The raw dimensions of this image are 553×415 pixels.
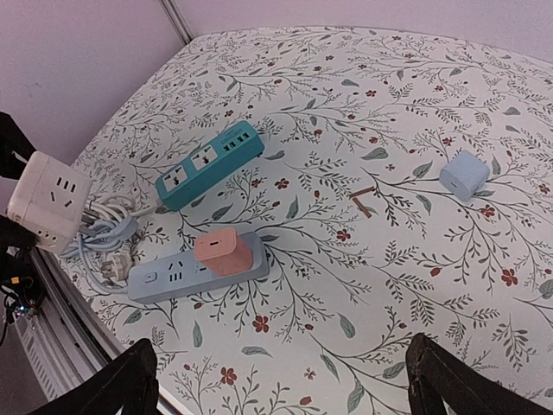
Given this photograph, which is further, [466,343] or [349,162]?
[349,162]

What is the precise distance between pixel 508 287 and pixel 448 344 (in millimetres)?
83

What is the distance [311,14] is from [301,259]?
0.563m

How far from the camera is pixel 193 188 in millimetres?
384

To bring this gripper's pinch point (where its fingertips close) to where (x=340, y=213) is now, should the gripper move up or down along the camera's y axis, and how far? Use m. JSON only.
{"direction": "up", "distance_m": 0.044}

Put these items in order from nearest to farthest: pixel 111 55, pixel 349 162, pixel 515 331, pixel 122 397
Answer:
pixel 122 397 < pixel 515 331 < pixel 349 162 < pixel 111 55

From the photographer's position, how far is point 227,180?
1.294 feet

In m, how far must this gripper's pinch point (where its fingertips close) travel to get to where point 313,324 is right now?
0.180

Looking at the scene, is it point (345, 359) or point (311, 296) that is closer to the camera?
point (345, 359)

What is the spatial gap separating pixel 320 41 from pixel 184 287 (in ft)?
1.721

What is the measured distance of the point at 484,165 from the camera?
10.22 inches

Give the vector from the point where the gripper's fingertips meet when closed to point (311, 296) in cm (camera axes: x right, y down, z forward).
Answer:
(3.1, 3.6, 18.2)

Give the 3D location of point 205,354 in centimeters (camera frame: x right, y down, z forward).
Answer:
(-7.5, 15.3, 27.1)

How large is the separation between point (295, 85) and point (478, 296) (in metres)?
0.414

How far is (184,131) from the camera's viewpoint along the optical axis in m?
0.496

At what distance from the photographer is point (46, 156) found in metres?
0.174

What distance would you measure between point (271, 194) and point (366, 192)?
0.373ft

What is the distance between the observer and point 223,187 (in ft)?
1.276

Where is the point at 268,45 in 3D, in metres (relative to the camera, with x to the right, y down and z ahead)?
(-0.021, -0.359, 0.594)

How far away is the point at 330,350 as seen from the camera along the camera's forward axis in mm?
241

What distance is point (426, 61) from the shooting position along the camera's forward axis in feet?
1.364

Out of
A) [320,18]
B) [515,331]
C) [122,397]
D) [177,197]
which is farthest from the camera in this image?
[320,18]

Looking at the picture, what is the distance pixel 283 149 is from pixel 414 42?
13.54 inches

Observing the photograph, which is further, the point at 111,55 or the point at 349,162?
the point at 111,55

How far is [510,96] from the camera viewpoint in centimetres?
32.7

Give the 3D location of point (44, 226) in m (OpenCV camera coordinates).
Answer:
(-0.164, 0.015, 0.162)

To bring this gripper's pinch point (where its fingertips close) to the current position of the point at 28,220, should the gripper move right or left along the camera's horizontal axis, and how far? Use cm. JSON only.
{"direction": "left", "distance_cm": 17.4}
